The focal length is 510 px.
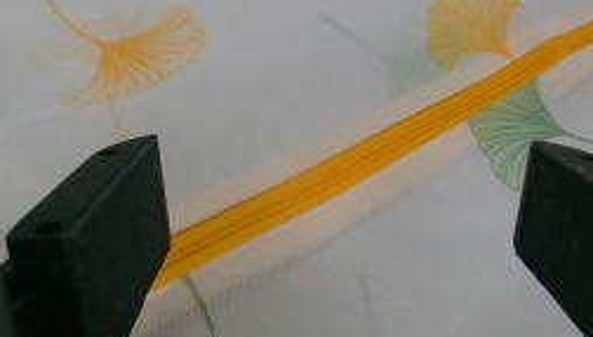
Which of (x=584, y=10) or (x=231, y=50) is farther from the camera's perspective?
(x=584, y=10)

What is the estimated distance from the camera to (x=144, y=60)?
0.580ft

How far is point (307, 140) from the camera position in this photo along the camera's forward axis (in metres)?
0.162

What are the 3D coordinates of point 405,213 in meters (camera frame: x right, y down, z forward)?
(0.032, 0.013, 0.150)

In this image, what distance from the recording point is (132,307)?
8.6 centimetres

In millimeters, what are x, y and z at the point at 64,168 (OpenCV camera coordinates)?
(-68, 0, 150)

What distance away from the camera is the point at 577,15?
0.204m

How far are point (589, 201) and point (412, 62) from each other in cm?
11.0

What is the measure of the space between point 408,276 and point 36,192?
0.107m

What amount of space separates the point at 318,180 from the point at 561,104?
0.304 ft

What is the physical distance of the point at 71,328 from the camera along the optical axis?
7.2cm

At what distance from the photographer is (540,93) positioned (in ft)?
0.589

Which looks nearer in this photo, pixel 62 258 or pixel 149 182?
pixel 62 258

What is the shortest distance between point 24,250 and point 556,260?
0.087 metres

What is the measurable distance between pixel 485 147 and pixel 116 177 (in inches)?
4.78

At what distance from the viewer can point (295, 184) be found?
15.2cm

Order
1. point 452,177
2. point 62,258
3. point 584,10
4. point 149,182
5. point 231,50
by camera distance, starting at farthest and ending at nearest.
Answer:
point 584,10 → point 231,50 → point 452,177 → point 149,182 → point 62,258

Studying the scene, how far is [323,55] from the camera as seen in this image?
0.600 feet

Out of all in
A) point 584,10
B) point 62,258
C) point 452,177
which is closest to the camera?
point 62,258

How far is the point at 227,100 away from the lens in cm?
16.9

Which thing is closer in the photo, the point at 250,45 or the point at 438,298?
the point at 438,298

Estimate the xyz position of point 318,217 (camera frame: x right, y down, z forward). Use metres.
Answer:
(0.007, 0.014, 0.147)

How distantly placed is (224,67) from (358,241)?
0.253 ft
